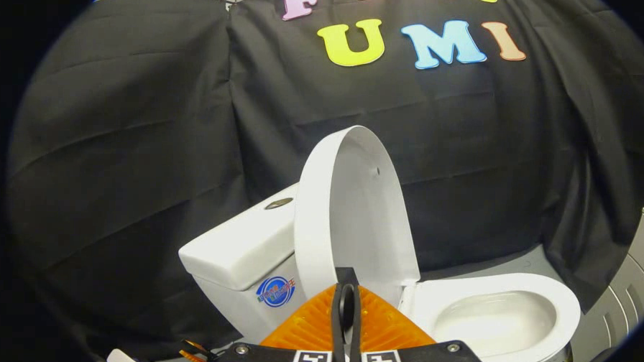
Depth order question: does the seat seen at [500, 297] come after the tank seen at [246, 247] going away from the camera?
Yep.
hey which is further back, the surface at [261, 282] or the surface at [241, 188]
The surface at [241, 188].
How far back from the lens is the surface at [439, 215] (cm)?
~98.3 centimeters.
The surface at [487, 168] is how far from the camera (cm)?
~88.2 centimeters.
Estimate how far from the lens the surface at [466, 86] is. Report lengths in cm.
~84.1 centimeters.
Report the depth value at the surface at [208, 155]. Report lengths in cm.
~91.9 centimeters.
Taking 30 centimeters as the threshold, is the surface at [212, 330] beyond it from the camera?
Yep.
